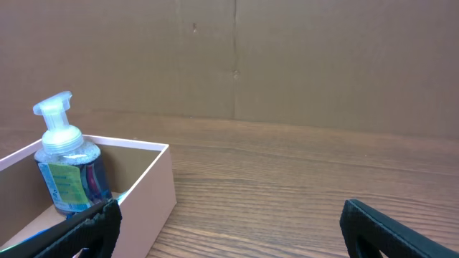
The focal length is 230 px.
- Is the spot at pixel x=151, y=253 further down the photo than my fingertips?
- Yes.
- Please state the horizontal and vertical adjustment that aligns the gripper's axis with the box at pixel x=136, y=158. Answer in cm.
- Go 13.2 cm to the left and 10.8 cm down.
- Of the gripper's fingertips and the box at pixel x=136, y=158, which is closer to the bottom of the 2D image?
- The gripper's fingertips are closer to the bottom edge than the box at pixel x=136, y=158.
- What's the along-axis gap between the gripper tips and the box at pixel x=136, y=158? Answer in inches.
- Close to 8.4 in.
